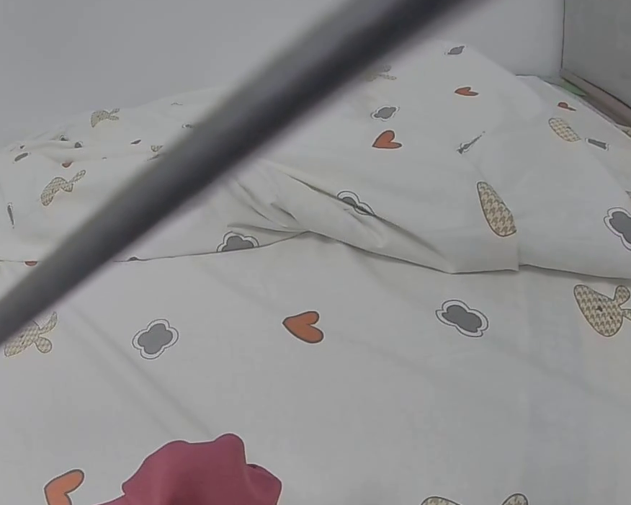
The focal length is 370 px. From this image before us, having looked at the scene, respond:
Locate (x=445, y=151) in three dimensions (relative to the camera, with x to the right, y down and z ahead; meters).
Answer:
(0.148, -0.112, 0.438)

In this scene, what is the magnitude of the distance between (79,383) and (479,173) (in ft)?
1.458

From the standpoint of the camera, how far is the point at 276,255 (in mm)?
418

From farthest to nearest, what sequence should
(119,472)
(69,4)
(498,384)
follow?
(69,4)
(498,384)
(119,472)

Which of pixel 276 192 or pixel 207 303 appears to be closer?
pixel 207 303

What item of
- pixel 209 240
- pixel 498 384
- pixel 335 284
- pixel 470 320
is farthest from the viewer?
pixel 209 240

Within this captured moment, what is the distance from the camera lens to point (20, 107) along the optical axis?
0.762 meters

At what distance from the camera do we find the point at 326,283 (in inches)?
14.79

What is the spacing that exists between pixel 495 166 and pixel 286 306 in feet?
0.899

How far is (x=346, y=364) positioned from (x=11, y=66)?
1.021 meters

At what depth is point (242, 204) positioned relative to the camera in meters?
0.420

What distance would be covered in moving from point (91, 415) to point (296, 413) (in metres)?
0.178

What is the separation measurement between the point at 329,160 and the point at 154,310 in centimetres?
25.2

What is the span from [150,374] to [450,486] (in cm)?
25.3

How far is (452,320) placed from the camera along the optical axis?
335 mm

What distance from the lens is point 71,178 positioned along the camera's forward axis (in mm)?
493

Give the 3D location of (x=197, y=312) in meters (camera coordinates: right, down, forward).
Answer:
(-0.115, 0.058, 0.355)

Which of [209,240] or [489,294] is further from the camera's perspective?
[209,240]

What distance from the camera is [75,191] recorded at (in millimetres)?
464

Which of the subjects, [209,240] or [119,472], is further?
[209,240]

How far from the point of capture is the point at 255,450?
0.240 metres

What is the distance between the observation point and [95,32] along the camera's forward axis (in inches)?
27.87

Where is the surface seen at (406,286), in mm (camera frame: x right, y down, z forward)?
(86, 30, 367)
